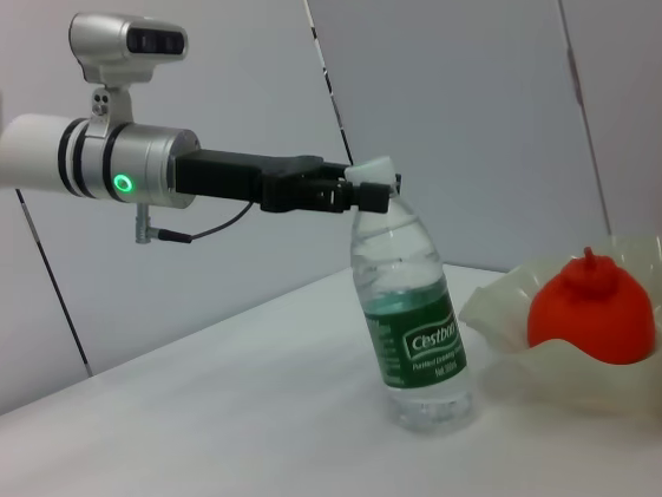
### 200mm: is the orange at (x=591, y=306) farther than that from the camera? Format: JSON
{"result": true}

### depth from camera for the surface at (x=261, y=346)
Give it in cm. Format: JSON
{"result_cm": 74.8}

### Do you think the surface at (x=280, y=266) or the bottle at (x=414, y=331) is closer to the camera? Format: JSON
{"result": "bottle at (x=414, y=331)"}

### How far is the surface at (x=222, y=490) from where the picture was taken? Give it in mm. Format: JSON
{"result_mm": 488}

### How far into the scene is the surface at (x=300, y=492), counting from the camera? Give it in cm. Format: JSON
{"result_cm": 45.7}

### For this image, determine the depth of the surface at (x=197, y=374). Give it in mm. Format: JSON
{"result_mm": 722}

